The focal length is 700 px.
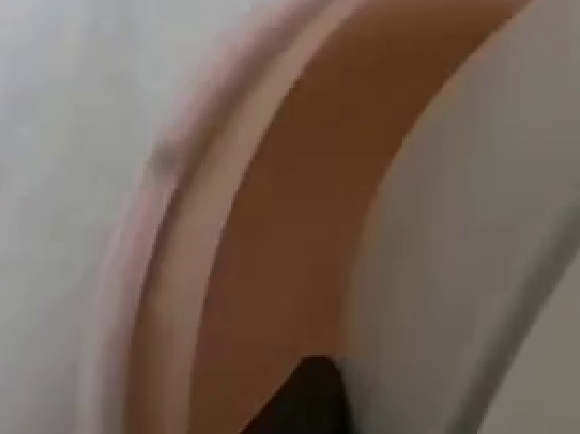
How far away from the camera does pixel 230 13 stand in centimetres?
23.1

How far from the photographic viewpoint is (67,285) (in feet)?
0.600

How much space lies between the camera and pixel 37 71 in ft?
0.633

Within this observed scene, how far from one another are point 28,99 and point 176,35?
5.3 cm

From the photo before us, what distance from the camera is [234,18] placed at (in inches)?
9.12

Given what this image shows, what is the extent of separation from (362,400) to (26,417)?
0.376ft

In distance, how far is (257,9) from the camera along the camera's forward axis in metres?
0.236

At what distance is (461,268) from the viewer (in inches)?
3.00

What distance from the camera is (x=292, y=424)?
0.261 ft

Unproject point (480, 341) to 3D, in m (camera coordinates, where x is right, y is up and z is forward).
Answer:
(0.018, -0.012, 0.066)

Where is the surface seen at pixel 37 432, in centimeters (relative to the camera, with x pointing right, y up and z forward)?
(-6.4, -5.4, 16.9)

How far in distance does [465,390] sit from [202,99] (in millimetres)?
162

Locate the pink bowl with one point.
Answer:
[232,246]

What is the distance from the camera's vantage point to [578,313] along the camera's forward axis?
0.137m

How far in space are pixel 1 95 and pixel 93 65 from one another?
0.028m
